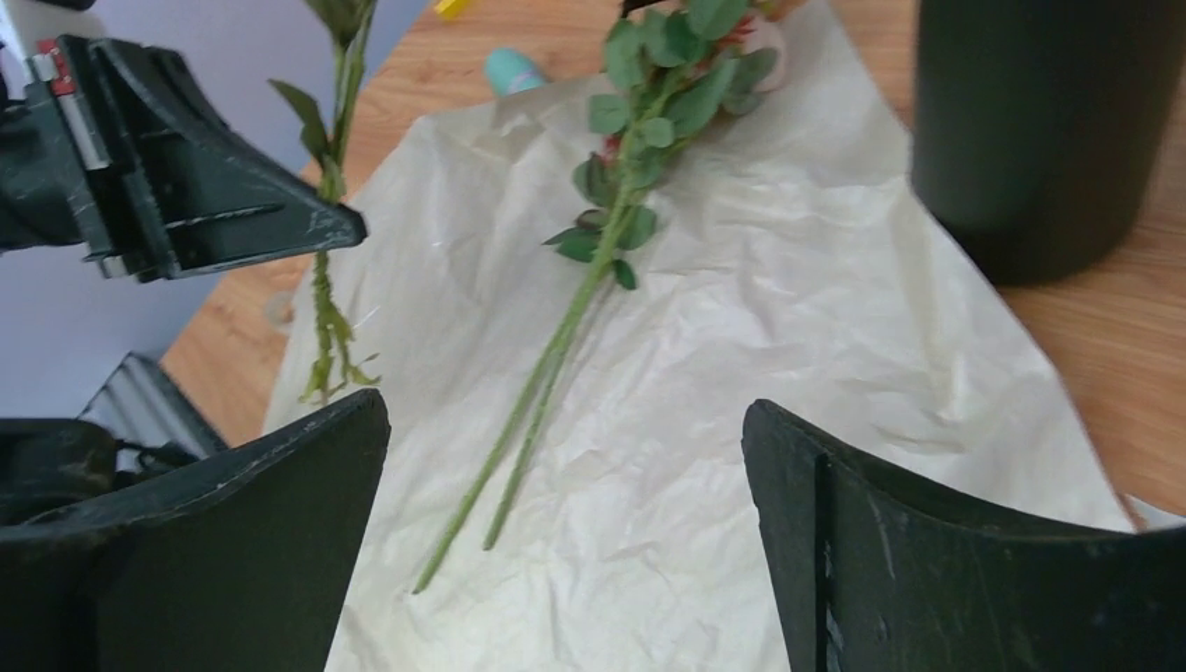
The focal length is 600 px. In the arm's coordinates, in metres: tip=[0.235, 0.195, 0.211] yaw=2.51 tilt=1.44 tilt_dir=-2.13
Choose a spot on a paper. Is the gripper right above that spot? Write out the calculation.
Paper: at (813, 304)
Where the gripper would land: (747, 549)
Offset right in the image ≈ 0.055 m
Offset up in the image ≈ 0.128 m
Image right, in the arm's axes = (cos(yaw), sin(yaw)) = (cos(2.51), sin(2.51)) = (-0.807, 0.590)
Image up, in the arm's axes = (-sin(yaw), cos(yaw)) = (-0.590, -0.807)
Move = offset right × image right + offset up × image up = 0.055 × (-0.807, 0.590) + 0.128 × (-0.590, -0.807) = (-0.120, -0.071) m
New position = tip + move = (0.235, 0.195) + (-0.120, -0.071) = (0.115, 0.124) m
Length of the move = √((-0.120)² + (-0.071)²) = 0.139 m
Lined up (within 0.02 m)? 0.139 ≥ 0.02, so no
